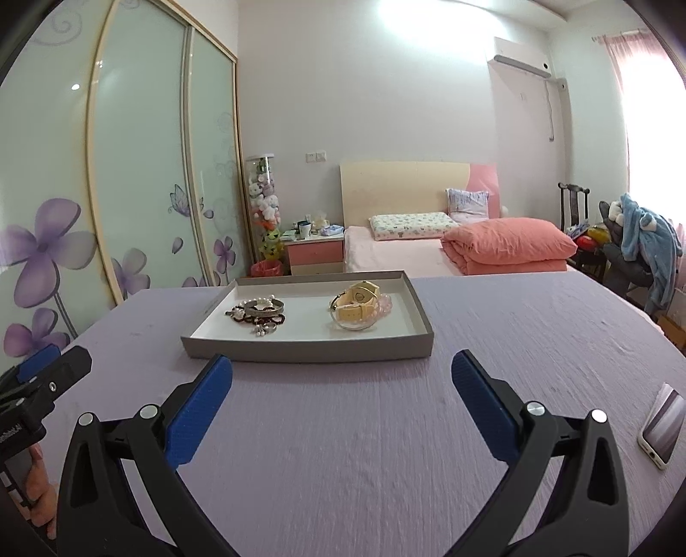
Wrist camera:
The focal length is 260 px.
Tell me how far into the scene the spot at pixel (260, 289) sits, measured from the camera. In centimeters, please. It's roughly 48.6 cm from the lens.
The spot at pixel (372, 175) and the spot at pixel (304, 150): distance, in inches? About 24.9 in, straight-line.
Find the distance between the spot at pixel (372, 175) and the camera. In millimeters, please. Maybe 2113 mm.
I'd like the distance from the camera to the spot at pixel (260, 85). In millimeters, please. 1850 mm.
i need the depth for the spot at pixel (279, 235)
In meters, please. Maybe 2.182 m.
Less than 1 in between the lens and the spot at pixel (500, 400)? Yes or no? No.
